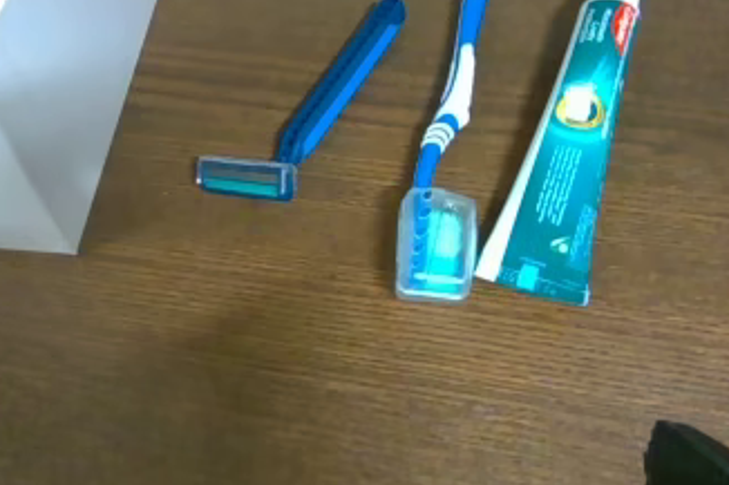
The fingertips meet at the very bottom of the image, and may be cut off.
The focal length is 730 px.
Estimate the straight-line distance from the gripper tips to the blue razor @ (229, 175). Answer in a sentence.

The Euclidean distance from the gripper fingertips to the blue razor @ (229, 175) is 173 millimetres.

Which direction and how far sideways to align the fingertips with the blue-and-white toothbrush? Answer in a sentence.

Relative to the jaws, the side-to-side position of the blue-and-white toothbrush is 54 millimetres to the right.

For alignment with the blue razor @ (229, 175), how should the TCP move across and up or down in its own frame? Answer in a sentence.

The sideways and vertical offset from the gripper's axis to the blue razor @ (229, 175) is 12 millimetres to the left and 28 millimetres down.

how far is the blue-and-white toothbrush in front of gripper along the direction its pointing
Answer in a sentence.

The axial distance from the jaws to the blue-and-white toothbrush is 135 millimetres.

